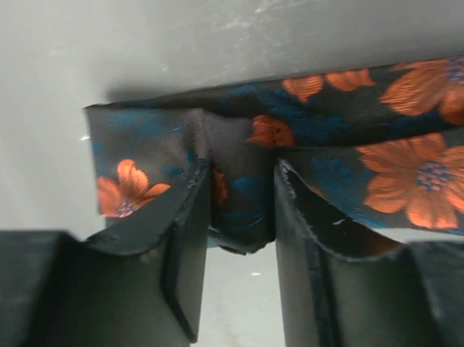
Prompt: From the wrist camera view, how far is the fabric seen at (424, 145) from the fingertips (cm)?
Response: approximately 7 centimetres

